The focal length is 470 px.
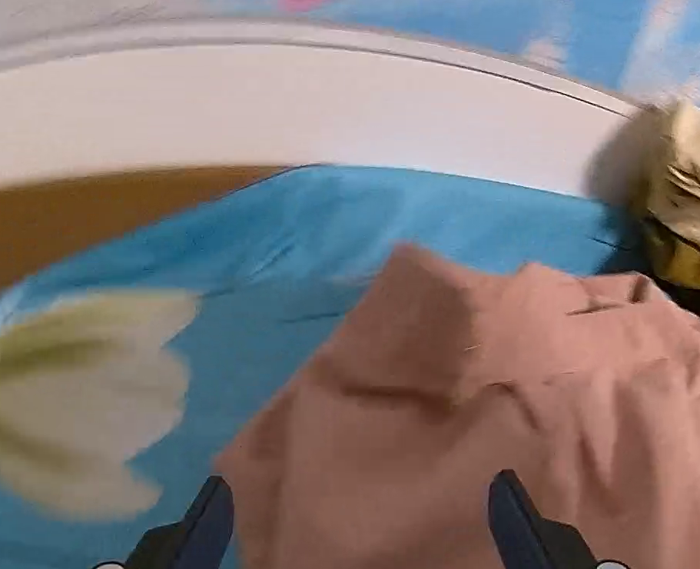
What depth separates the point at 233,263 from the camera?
0.356m

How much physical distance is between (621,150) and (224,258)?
36.3 centimetres

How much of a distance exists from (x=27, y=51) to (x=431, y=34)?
0.911 feet

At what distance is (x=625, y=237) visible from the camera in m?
0.418

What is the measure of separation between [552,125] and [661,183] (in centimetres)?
11.7

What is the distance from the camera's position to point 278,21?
0.276 meters

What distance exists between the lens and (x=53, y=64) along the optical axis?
253mm

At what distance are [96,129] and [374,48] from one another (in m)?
0.201

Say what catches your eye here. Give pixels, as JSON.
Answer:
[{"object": "dusty-pink garment", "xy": [511, 448]}]

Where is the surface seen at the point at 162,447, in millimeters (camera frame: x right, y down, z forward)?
(-90, 74, 201)

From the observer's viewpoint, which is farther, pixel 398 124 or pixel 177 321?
pixel 398 124

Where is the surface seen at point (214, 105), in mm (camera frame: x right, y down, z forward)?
(-93, -128, 306)

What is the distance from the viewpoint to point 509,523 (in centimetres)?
8.9

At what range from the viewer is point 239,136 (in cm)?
32.4

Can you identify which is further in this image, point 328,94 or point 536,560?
point 328,94

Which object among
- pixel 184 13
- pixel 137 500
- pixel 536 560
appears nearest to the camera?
pixel 536 560

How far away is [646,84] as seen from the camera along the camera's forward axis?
0.334 meters

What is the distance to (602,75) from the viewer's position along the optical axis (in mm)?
328
